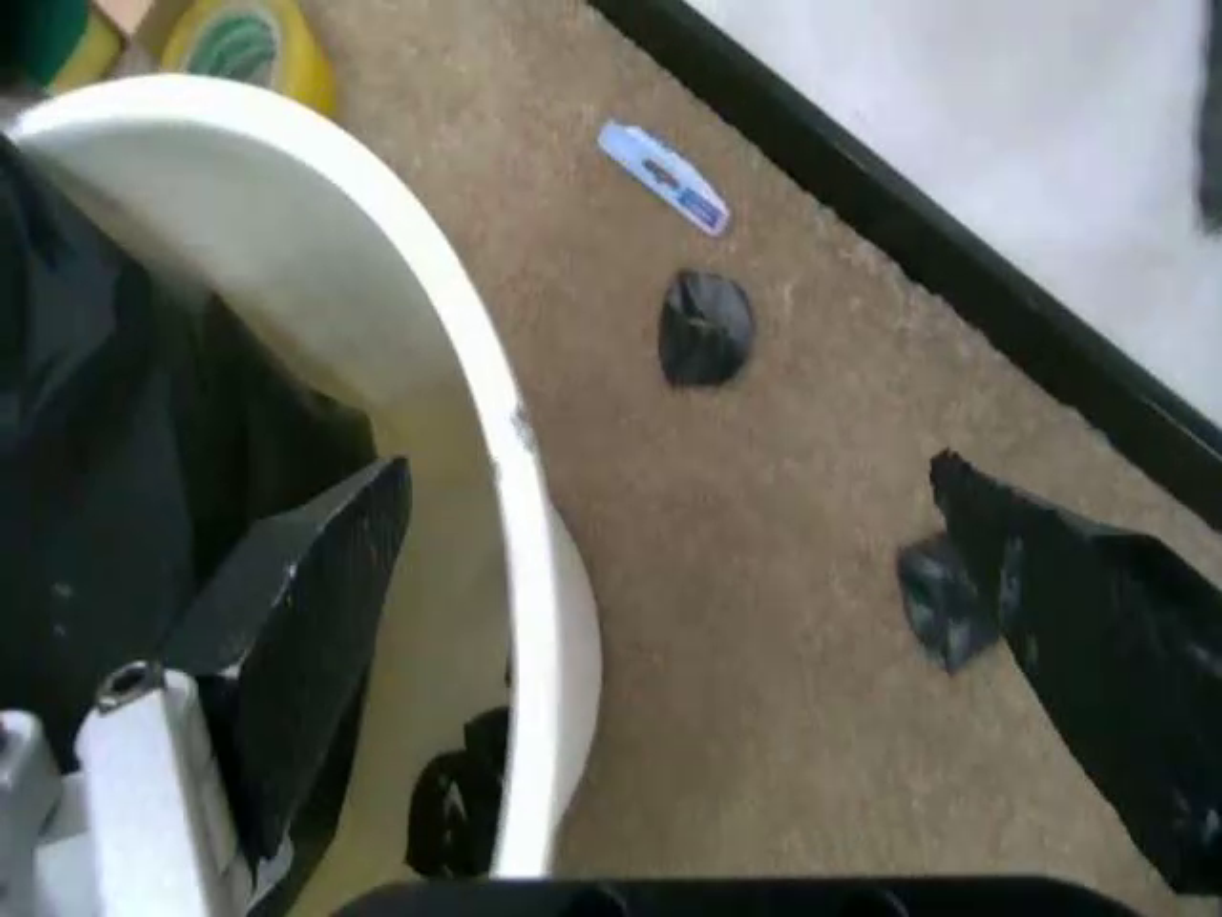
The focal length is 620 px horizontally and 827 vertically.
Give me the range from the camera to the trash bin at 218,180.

Around 18.6 centimetres.

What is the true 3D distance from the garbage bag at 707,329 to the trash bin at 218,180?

Around 30.6 centimetres.

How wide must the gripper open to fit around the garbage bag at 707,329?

Around 6.4 centimetres.

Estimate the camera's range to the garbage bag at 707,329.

Around 42.8 centimetres.

